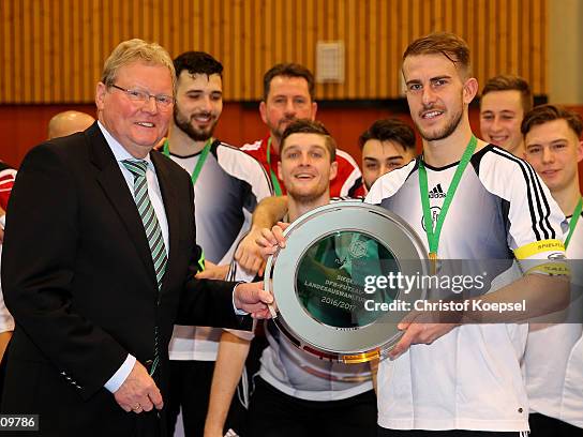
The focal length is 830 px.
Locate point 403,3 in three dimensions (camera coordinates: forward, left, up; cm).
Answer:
(839, -113, 217)

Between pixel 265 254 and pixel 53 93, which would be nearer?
pixel 265 254

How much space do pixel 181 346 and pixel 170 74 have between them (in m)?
1.92

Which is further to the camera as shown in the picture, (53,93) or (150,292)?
(53,93)

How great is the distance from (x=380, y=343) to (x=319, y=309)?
0.25 metres

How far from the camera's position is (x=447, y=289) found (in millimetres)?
2837

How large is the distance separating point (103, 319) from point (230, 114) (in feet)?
19.9

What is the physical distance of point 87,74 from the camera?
881 cm

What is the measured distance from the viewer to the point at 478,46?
832 centimetres

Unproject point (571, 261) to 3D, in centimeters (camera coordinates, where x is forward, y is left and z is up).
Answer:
(390, -132, -20)

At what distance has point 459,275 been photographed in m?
2.89

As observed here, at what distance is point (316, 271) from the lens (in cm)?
295

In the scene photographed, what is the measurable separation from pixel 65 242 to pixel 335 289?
945 millimetres

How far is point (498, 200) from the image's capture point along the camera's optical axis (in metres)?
2.91

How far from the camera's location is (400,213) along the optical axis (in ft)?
10.1

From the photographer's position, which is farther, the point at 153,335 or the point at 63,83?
the point at 63,83

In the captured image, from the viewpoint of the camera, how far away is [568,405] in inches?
152

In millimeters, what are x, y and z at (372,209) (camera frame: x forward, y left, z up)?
(2908, -284, 32)

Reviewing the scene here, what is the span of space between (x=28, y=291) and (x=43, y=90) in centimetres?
684

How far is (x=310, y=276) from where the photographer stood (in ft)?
9.69

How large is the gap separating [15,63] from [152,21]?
1.58 meters
